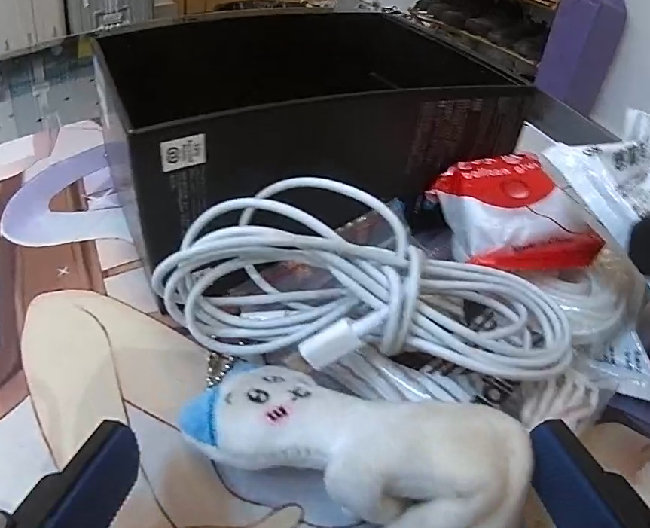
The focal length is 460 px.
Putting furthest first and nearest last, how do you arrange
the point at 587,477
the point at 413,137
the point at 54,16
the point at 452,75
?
the point at 54,16
the point at 452,75
the point at 413,137
the point at 587,477

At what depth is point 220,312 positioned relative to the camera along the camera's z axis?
131mm

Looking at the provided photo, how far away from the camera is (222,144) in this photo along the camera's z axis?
5.14 inches

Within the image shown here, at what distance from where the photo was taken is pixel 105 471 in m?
0.086

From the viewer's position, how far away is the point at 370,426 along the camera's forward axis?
0.344 ft

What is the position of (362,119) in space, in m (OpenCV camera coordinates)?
(0.013, -0.049, 0.152)

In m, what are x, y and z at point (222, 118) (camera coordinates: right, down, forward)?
(-0.029, -0.042, 0.125)

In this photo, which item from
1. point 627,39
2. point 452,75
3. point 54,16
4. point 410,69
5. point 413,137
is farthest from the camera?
point 54,16

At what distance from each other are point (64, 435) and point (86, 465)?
0.178ft

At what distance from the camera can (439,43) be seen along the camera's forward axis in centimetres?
22.7

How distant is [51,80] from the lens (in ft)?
4.659

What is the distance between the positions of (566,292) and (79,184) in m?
0.236

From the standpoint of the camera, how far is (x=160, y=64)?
0.678 feet

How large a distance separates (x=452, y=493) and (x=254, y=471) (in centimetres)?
6.0

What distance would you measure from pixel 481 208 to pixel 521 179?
1.08 inches

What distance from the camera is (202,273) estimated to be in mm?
130

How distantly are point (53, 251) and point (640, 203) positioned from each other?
230mm

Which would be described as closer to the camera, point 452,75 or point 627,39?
point 452,75

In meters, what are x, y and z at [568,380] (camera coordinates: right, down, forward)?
(0.079, 0.037, 0.133)

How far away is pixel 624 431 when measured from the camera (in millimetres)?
144

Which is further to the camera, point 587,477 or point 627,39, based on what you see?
point 627,39

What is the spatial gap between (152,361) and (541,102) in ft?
1.384

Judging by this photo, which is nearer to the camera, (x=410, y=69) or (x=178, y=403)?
(x=178, y=403)
